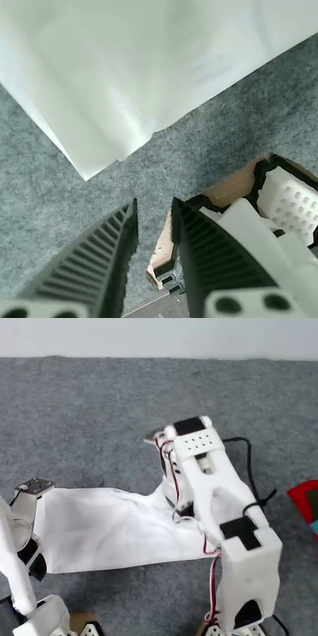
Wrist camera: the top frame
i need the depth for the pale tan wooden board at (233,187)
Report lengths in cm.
It's 20.4 cm away.
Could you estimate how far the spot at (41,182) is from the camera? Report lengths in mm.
Somewhere near 149 mm.
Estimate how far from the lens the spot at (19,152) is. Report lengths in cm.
It's roughly 13.6 cm from the lens.
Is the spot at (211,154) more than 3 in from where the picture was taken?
yep
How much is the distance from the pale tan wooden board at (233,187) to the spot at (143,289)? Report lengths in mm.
Roughly 105 mm.
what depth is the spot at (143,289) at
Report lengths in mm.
The camera is 228 mm from the spot at (143,289).
